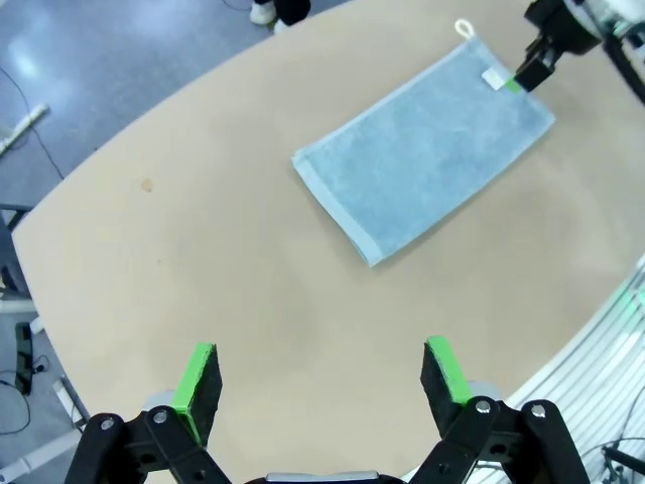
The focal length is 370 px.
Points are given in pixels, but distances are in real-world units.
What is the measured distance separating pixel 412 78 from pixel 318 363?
0.40m

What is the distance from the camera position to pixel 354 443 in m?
0.41

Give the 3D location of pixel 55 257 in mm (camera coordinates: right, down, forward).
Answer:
(-383, 13, 433)

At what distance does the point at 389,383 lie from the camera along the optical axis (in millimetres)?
415

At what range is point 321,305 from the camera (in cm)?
42.5

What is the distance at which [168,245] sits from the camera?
17.09 inches

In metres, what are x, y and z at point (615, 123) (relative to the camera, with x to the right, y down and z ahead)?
(0.506, -0.215, 0.455)

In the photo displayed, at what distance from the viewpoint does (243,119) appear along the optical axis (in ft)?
1.49

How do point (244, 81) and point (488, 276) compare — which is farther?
point (244, 81)

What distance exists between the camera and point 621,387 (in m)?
0.54

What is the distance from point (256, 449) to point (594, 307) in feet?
1.66

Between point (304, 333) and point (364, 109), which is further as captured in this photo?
point (364, 109)

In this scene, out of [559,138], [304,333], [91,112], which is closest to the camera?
[304,333]

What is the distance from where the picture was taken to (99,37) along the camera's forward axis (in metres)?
1.44

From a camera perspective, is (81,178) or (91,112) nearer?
(81,178)

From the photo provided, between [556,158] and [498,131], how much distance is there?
0.10 m

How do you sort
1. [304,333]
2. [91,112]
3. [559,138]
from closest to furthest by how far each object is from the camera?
[304,333] < [559,138] < [91,112]

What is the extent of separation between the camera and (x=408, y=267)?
43.0 centimetres

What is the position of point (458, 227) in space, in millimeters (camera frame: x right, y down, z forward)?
(171, -27, 435)

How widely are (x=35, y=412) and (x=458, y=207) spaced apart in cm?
193.9

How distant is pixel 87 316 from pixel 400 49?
57.6cm

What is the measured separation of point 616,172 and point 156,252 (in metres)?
0.70

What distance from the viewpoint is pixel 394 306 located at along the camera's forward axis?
425 millimetres
